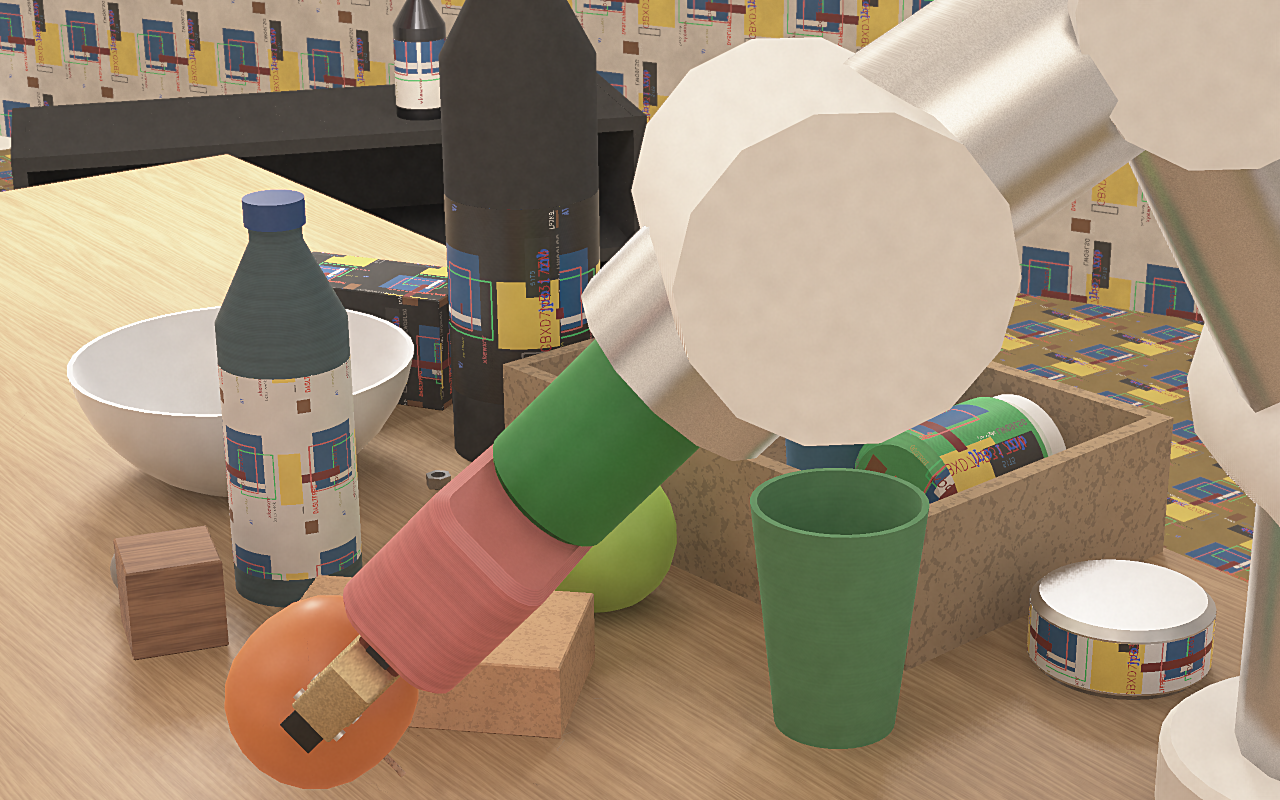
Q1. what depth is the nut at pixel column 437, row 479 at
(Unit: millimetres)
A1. 1244 millimeters

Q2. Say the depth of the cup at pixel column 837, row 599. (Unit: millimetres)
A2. 932 millimeters

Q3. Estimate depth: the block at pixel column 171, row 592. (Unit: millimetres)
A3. 1046 millimeters

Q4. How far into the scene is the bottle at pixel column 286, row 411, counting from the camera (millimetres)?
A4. 1069 millimeters

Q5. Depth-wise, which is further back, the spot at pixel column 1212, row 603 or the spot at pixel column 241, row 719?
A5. the spot at pixel column 1212, row 603

